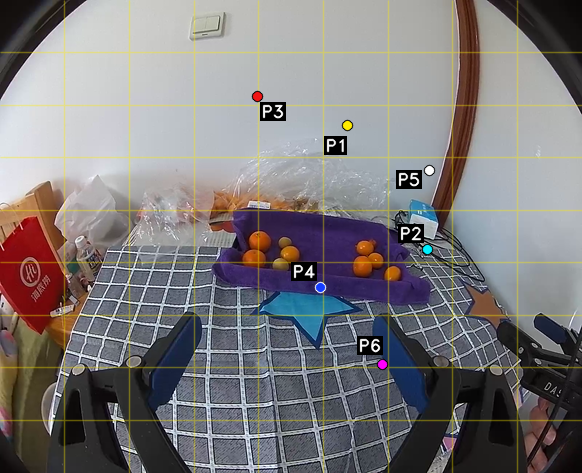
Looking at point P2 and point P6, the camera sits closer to point P6.
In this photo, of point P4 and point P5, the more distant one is point P5.
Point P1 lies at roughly 0.54 meters from the camera.
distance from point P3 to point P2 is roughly 0.59 meters
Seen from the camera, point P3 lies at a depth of 0.47 meters.
